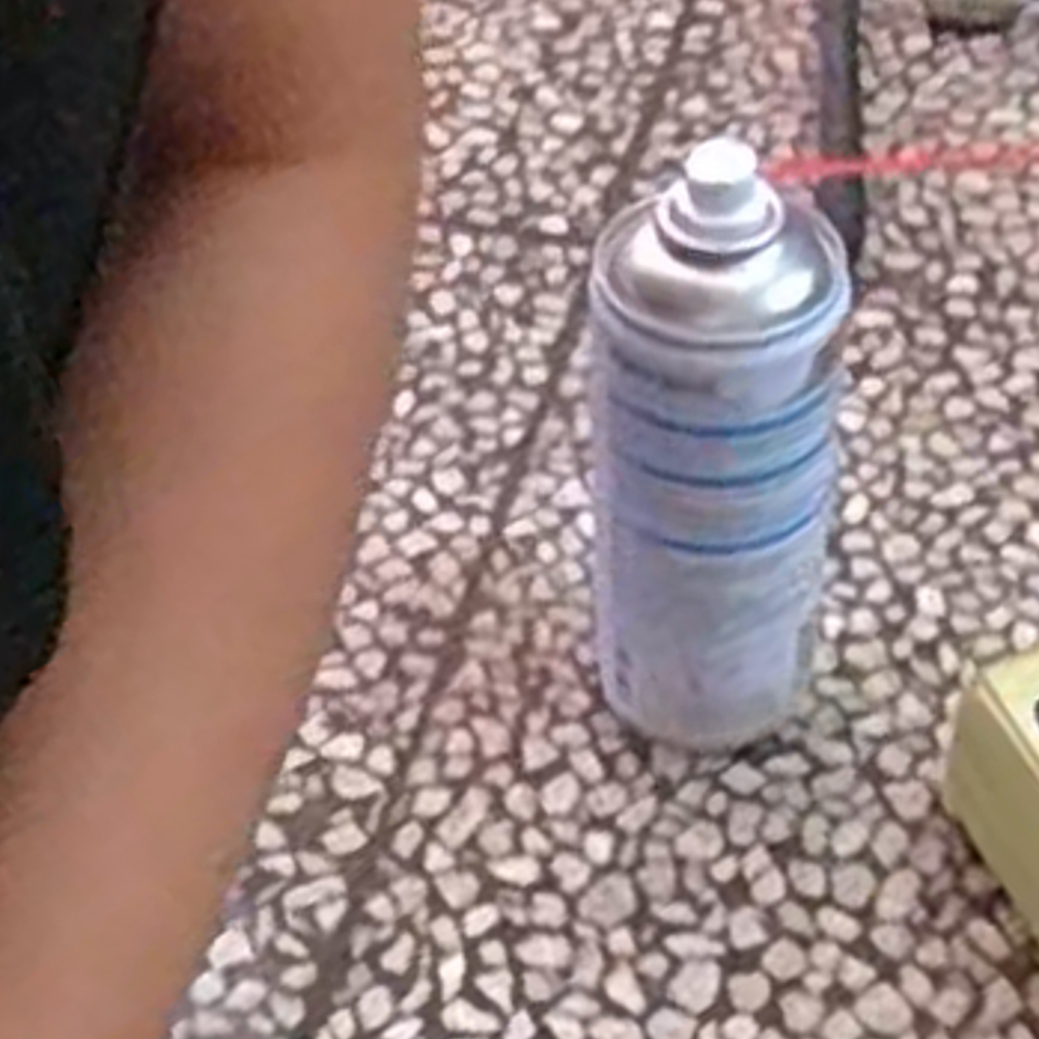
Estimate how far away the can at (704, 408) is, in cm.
54.4
